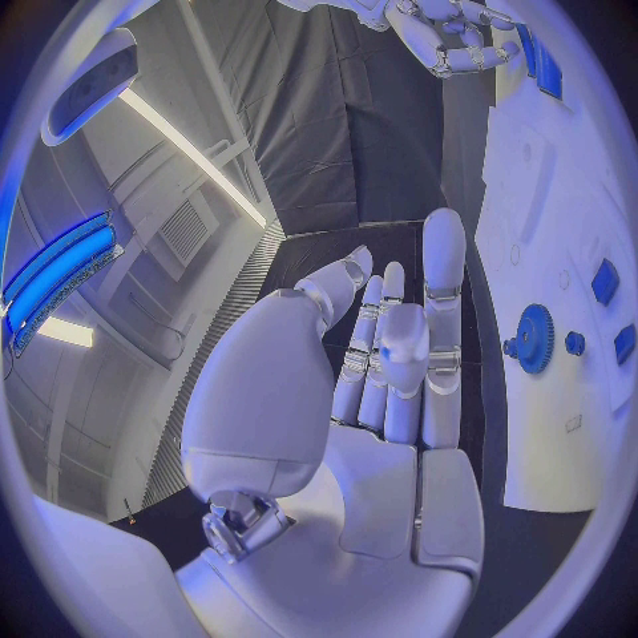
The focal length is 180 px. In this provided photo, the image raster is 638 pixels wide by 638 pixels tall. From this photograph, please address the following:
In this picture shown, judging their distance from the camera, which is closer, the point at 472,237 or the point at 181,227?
the point at 472,237

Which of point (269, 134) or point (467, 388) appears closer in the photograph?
point (467, 388)

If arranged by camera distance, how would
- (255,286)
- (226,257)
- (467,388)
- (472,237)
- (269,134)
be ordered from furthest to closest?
(226,257), (255,286), (269,134), (467,388), (472,237)

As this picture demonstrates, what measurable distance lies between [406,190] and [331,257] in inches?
23.98

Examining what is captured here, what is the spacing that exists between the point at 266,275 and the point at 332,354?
2.748 feet

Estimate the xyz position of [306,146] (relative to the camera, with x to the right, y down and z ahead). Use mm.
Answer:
(-100, -878, 941)

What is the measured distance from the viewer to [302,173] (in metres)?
1.083

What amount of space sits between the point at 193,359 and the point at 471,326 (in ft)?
6.235

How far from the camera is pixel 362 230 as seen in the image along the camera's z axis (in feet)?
4.014

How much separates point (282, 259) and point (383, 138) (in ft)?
3.276

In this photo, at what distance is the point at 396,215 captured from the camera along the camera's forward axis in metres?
1.106

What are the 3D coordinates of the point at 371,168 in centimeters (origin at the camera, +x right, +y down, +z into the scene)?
(30.5, -75.3, 94.2)

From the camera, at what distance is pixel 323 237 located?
1347 millimetres

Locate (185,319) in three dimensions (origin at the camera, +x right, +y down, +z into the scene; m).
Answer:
(-1.275, -0.003, 1.397)

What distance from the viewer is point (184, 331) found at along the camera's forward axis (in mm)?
1366

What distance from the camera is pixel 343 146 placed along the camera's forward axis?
88.4 cm

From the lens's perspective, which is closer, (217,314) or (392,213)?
(392,213)

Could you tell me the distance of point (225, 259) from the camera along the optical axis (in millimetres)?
1757

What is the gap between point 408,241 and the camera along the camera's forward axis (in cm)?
102.4

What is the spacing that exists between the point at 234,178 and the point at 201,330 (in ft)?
5.239

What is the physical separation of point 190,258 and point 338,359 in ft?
5.638

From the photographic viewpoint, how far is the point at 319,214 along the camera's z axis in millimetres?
1289

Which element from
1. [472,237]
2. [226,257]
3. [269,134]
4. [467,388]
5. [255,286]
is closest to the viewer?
[472,237]
